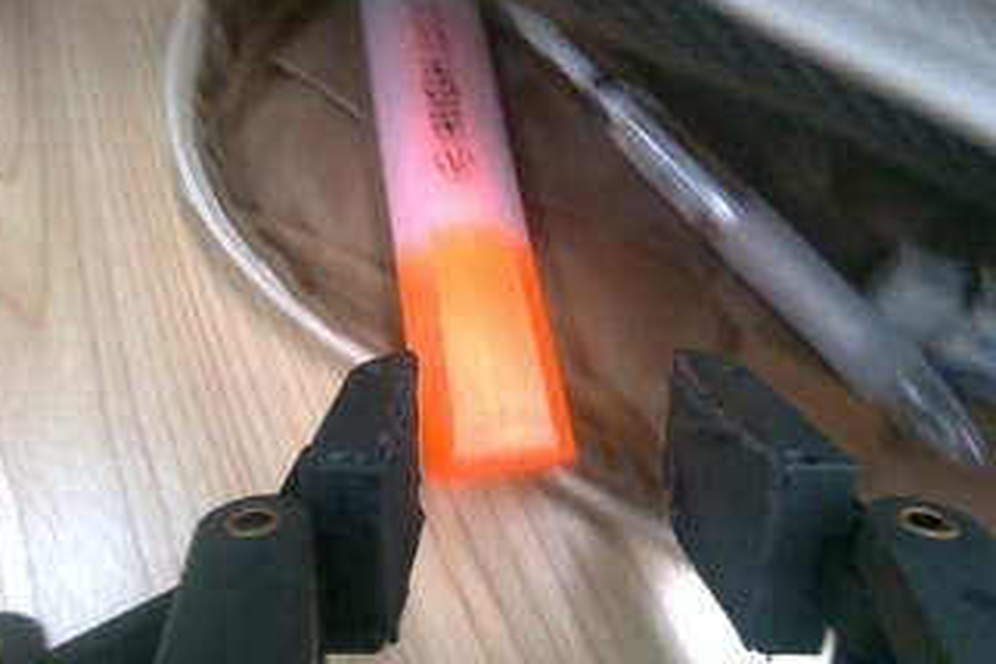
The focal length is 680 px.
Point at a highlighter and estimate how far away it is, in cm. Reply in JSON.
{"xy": [494, 411], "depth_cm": 10.5}
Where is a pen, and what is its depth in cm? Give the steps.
Pixel: (867, 352)
Endpoints: (720, 256), (769, 205)
Apparent size = sqrt((769 - 720)**2 + (256 - 205)**2) = 71 px
Physical size ~ 1.2 cm
Distance = focal length * physical size / apparent size = 680 * 1.2 / 71 = 11.5 cm
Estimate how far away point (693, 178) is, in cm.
12.6
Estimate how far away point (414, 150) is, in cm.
12.6
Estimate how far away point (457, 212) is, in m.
0.122
